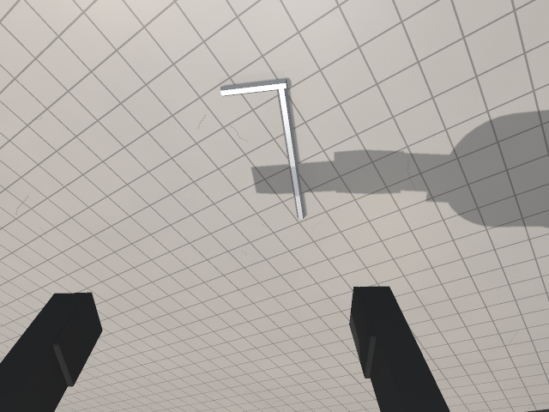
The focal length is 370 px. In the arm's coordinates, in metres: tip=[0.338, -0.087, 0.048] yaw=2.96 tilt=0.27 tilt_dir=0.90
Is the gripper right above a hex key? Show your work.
Hex key: pixel (286, 124)
Spot straight below the gripper: (261, 157)
Gap right in the picture ≈ 0.013 m
Gap up in the picture ≈ 0.024 m
Picture right, in the arm's axes = (cos(yaw), sin(yaw)) = (cos(2.96), sin(2.96)) = (-0.984, 0.181)
Picture up, in the arm's axes = (-sin(yaw), cos(yaw)) = (-0.181, -0.984)
Move = gap right × picture right + gap up × picture up = 0.013 × (-0.984, 0.181) + 0.024 × (-0.181, -0.984) = (-0.017, -0.021) m
Target = tip + move = (0.338, -0.087) + (-0.017, -0.021) = (0.321, -0.108) m
Length of the move = √((-0.017)² + (-0.021)²) = 0.027 m
Lined up (within 0.02 m)? 0.027 ≥ 0.02, so no
